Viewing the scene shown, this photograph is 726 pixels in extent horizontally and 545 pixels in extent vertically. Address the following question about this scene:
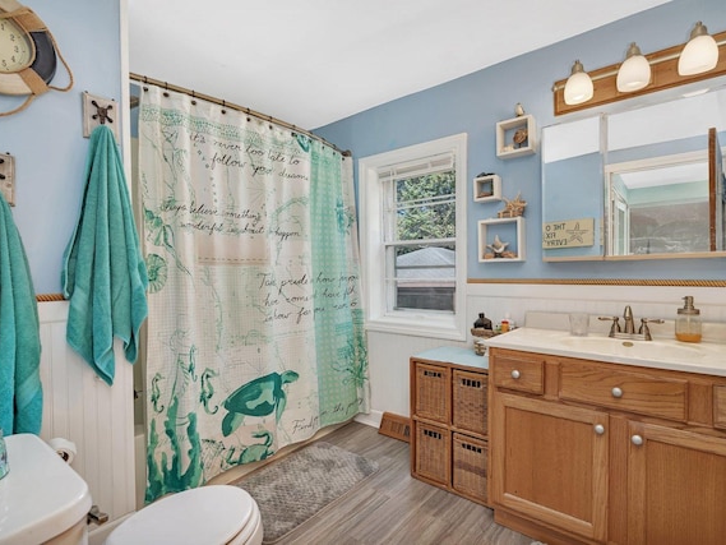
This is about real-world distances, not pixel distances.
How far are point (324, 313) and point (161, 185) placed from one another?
4.28ft

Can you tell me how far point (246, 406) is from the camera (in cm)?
214

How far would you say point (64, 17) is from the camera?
4.58ft

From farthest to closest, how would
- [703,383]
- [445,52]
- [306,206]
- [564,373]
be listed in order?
[306,206] → [445,52] → [564,373] → [703,383]

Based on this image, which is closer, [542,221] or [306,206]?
[542,221]

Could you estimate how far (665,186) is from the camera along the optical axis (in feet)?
5.34

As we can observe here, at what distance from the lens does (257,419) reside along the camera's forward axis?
85.8 inches

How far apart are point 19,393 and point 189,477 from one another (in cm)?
93

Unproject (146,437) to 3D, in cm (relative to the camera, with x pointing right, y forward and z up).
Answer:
(-104, 176, -79)

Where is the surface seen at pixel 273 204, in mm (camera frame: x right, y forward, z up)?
(-563, 2296, 432)

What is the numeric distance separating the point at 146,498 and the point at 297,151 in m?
2.12

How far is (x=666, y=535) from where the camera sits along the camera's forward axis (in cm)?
124

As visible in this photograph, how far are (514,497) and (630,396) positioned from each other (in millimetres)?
707

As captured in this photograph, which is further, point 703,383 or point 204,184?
point 204,184

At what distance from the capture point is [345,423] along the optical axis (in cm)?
285

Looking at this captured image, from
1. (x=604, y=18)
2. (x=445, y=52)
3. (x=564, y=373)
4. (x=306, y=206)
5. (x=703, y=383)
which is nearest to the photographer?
(x=703, y=383)

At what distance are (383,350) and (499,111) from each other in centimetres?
185

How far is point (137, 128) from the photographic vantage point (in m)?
1.96

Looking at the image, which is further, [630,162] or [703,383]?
[630,162]

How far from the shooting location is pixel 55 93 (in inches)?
54.8

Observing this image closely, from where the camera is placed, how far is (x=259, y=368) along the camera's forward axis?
7.24 ft

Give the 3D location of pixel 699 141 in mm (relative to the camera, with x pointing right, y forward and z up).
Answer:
(1526, 1541, 595)

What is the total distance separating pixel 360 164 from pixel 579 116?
5.12 ft
